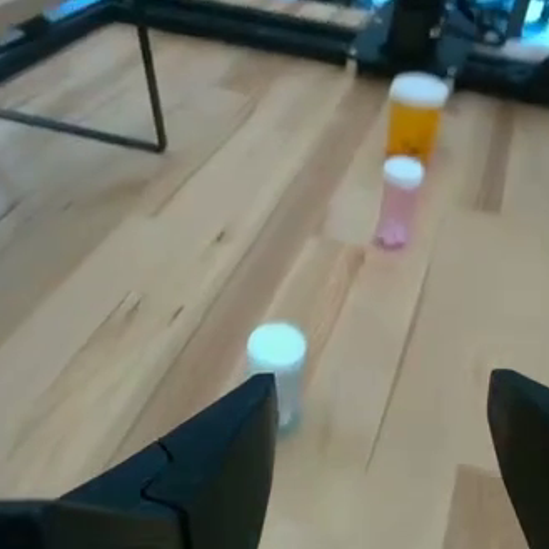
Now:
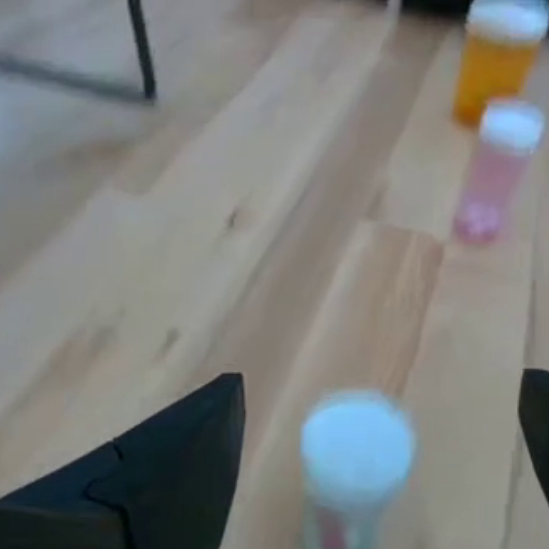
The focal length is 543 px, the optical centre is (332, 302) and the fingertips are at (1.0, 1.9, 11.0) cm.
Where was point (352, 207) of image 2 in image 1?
[305, 226]
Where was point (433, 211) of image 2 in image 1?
[363, 227]
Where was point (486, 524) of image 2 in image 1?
[368, 421]
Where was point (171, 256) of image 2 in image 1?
[176, 260]
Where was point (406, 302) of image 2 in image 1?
[334, 290]
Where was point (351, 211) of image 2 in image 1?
[304, 229]
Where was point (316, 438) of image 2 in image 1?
[257, 344]
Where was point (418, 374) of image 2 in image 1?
[336, 336]
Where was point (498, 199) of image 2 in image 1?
[404, 220]
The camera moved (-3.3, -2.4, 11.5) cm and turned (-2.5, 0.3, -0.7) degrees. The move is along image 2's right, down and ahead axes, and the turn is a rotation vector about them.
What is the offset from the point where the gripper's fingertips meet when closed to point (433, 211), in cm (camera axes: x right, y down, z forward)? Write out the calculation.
In image 1: (363, 227)
Lens distortion: small
Corrected for the turn = (363, 227) rotated by (2.5, -0.3, 0.7) degrees = (361, 203)
Disparity in x = 361 - 433 = -72 px
Pixels from centre = 361 - 332 = 29 px
Depth = (focal length × move right - pixels from centre × move ahead) / disparity = (543 × (-3.3) - 29 × 11.5) / (-72) = (-1791.9 - 333.5) / (-72) = -2125.4 / (-72) = 29.5 cm
Right of the camera = (x - centre x) × depth / focal length = (433 - 332) × 29.5 / 543 = 5.5 cm
Down from the camera = (y - centre y) × depth / focal length = (211 - 302) × 29.5 / 543 = -4.9 cm
From the fingertips = (right, down, depth) - fingertips = (5.5, -4.9, 29.5) - (1.0, 1.9, 11.0) = (4.5, -6.8, 18.5) cm
Between the fingers? no
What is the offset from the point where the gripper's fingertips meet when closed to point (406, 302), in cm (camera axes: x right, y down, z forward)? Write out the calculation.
In image 1: (334, 290)
Lens distortion: small
Corrected for the turn = (334, 290) rotated by (2.5, -0.3, 0.7) degrees = (331, 266)
Disparity in x = 331 - 406 = -75 px
Pixels from centre = 331 - 332 = -1 px
Depth = (focal length × move right - pixels from centre × move ahead) / disparity = (543 × (-3.3) - (-1) × 11.5) / (-75) = (-1791.9 - (-11.5)) / (-75) = -1780.4 / (-75) = 23.7 cm
Right of the camera = (x - centre x) × depth / focal length = (406 - 332) × 23.7 / 543 = 3.2 cm
Down from the camera = (y - centre y) × depth / focal length = (302 - 302) × 23.7 / 543 = 0.0 cm
From the fingertips = (right, down, depth) - fingertips = (3.2, 0.0, 23.7) - (1.0, 1.9, 11.0) = (2.2, -1.9, 12.7) cm
Between the fingers? no
